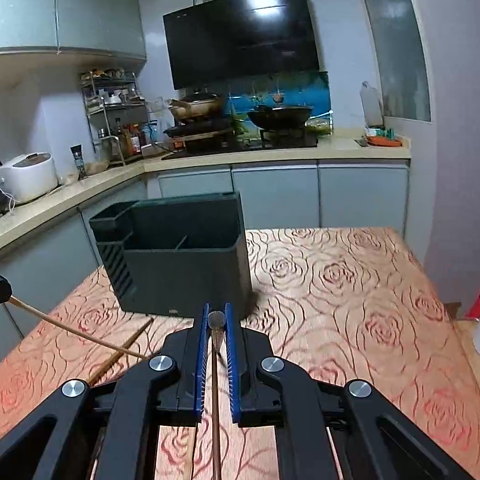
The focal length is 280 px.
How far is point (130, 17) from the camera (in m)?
1.313
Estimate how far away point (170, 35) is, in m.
1.316
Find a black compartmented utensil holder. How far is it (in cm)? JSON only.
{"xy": [183, 257], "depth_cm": 35.1}
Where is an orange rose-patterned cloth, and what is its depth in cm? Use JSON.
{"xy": [333, 289], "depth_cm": 40.0}
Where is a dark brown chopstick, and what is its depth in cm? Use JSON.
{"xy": [215, 421], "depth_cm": 23.8}
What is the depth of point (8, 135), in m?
1.120
